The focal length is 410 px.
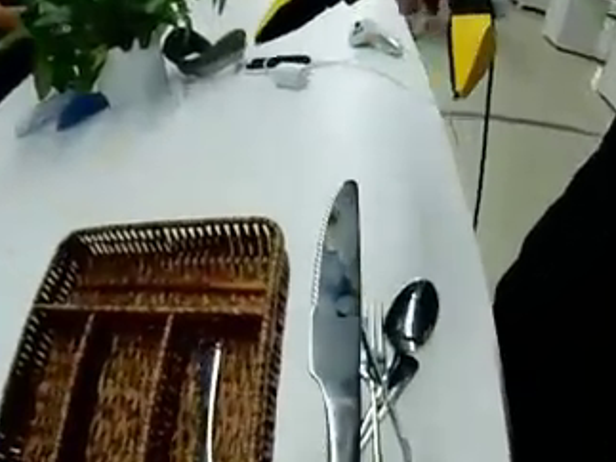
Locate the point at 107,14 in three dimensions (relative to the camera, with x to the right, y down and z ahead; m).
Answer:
(-0.314, -0.353, 0.510)

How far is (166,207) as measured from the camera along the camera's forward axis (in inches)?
18.72

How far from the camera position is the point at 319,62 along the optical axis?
28.34 inches

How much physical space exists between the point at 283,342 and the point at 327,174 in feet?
0.74

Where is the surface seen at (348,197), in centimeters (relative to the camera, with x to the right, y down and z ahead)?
(1.7, -1.4, 17.1)

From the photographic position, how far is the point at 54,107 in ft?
2.38

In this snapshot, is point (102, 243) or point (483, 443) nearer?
point (483, 443)

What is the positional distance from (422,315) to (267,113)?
0.41m

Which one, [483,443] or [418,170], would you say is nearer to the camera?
[483,443]

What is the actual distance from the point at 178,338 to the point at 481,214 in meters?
1.34

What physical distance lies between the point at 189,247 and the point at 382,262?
194 millimetres

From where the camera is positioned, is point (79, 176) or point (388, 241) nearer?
point (388, 241)

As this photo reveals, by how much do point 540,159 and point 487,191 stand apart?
0.42 m

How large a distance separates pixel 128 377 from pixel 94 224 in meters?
0.24

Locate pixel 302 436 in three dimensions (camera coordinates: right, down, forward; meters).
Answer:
(-0.007, 0.157, 0.282)

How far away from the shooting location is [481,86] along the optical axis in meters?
2.07

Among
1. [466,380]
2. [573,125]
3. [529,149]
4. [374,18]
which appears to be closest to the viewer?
[466,380]

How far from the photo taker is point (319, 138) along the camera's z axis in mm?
540

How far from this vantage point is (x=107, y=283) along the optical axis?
0.40 meters

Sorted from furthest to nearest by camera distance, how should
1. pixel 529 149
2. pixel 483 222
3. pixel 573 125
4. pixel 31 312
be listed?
1. pixel 573 125
2. pixel 529 149
3. pixel 483 222
4. pixel 31 312

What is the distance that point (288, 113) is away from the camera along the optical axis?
1.945 feet

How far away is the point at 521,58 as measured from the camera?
7.941 ft

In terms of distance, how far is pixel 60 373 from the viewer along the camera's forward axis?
32.7 cm
